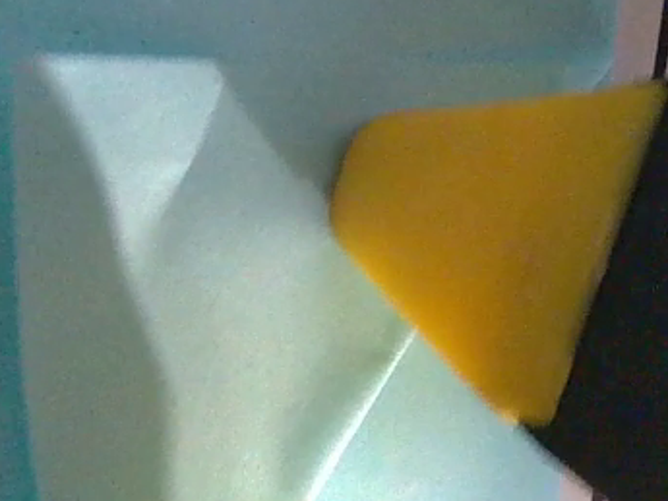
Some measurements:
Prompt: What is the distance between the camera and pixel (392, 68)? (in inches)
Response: I'd estimate 3.9 in.

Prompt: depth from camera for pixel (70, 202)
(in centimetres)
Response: The depth is 7.9 cm.

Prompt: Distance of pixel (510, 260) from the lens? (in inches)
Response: It's 2.9 in away.

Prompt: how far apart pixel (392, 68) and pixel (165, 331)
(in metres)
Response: Straight line: 0.043 m.

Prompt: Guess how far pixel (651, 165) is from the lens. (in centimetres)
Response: Estimated at 6.6 cm.

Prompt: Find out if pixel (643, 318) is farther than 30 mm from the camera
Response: yes

